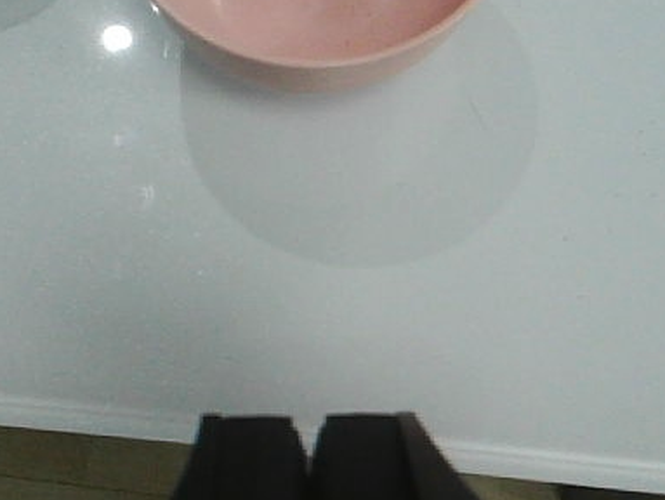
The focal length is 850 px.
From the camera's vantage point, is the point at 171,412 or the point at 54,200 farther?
the point at 54,200

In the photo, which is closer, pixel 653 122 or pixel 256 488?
pixel 256 488

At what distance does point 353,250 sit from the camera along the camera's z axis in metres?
0.312

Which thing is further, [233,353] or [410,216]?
[410,216]

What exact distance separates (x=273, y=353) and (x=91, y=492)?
0.785m

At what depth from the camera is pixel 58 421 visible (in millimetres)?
287

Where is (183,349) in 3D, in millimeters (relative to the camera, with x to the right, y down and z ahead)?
(-52, 35, 297)

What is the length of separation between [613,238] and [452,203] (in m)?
0.059

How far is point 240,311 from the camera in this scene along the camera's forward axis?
0.302m

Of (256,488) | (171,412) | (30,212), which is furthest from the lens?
(30,212)

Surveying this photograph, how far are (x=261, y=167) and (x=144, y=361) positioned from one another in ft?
0.276

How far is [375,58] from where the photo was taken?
27.1 cm

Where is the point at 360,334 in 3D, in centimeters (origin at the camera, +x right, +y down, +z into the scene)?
(1.0, 3.0, 30.2)

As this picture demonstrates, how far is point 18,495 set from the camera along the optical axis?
0.990 m

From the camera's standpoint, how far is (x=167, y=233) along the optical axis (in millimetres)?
310

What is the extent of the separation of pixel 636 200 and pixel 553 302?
52 millimetres

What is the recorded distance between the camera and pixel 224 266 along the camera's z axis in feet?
1.008

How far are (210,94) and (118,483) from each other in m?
0.777

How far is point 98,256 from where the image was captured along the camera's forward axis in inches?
12.05

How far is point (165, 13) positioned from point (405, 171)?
0.348 feet

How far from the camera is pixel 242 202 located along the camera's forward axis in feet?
1.036

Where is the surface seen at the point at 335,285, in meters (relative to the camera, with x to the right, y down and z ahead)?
(0.001, 0.013, 0.307)

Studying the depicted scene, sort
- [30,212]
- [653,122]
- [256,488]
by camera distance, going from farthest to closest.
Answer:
[653,122], [30,212], [256,488]
